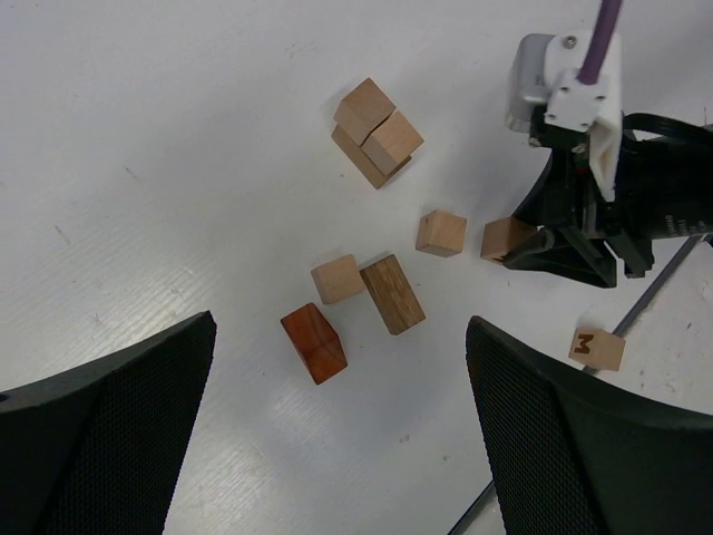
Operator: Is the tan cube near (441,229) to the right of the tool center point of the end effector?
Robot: Yes
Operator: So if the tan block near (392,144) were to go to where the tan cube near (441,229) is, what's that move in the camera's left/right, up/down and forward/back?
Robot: 43 mm right, then 58 mm down, then 36 mm forward
